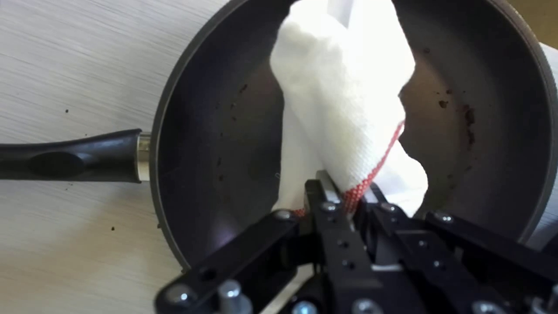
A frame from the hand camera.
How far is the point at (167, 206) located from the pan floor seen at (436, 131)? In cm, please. 23.7
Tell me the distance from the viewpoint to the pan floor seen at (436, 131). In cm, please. 28.4
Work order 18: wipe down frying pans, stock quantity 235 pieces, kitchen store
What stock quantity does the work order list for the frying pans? The work order lists 235 pieces.
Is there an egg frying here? No, there is no egg in view.
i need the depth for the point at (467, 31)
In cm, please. 23.7
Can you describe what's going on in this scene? A black robotic gripper is holding a white cloth with a red stripe over a dark frying pan. The pan has some dark specks in it and rests on a pale surface, with its black handle pointing left.
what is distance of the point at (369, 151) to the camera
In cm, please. 13.8
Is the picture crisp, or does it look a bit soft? The picture looks a bit soft, with little fine detail.
